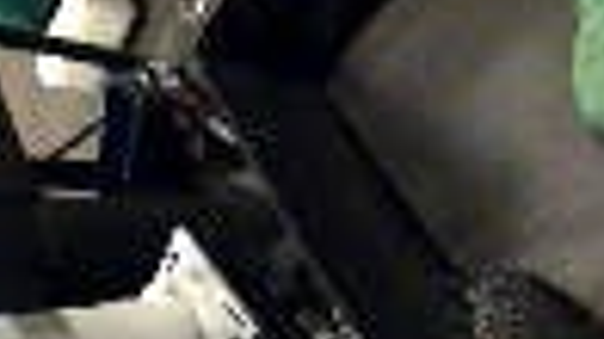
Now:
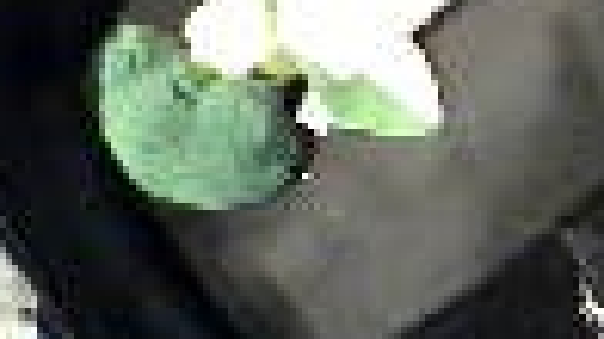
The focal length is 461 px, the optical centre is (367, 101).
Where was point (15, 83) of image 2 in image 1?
[264, 75]
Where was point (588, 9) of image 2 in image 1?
out of view
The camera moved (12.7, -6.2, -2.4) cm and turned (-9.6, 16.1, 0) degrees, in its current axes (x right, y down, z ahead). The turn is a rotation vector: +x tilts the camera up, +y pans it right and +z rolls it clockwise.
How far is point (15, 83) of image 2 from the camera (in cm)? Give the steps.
Same point in image 1: (264, 75)
Lens distortion: too large to triangulate
Depth ≈ 34.1 cm
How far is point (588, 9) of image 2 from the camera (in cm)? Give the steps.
Same point in image 1: out of view, so can't triangulate
Depth ≈ 27.0 cm
